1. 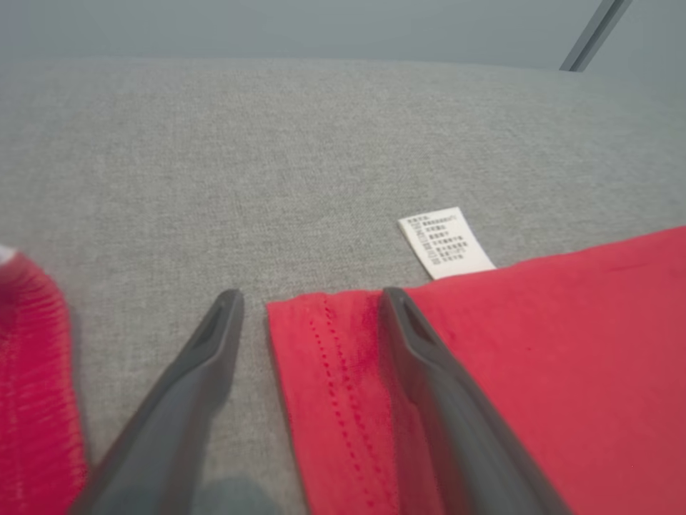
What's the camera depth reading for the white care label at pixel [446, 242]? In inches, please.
5 inches
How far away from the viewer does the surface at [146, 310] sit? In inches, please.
4 inches
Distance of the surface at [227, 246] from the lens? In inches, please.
5 inches
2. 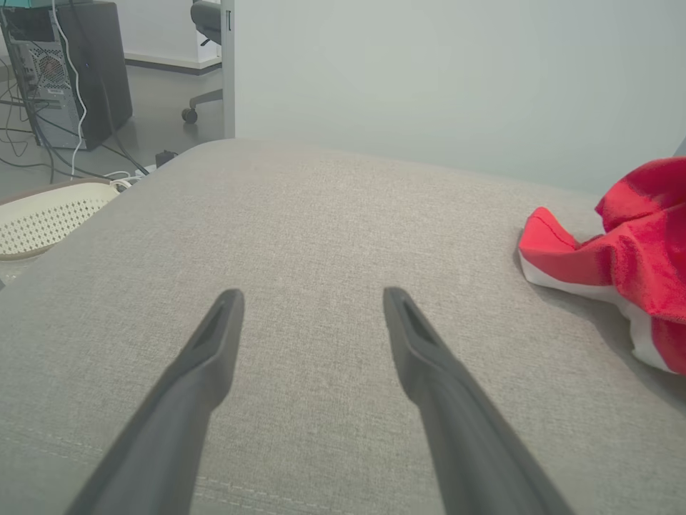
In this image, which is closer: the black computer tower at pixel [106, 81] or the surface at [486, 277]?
the surface at [486, 277]
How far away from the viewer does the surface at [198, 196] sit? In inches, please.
14 inches
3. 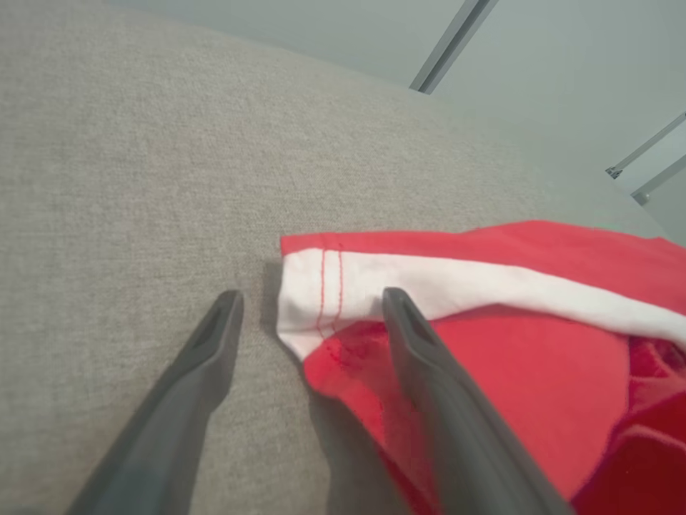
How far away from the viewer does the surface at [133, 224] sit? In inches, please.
4 inches
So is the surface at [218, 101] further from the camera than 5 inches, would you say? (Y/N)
Y
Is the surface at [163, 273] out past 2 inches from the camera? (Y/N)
Y
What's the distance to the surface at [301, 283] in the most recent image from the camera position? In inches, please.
4 inches
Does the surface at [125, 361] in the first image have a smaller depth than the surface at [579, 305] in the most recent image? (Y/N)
Y
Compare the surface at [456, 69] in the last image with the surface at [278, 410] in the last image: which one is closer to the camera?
the surface at [278, 410] in the last image
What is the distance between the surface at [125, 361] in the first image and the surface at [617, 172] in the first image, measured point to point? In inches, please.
9 inches
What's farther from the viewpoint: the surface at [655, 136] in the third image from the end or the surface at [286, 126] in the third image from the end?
the surface at [655, 136] in the third image from the end
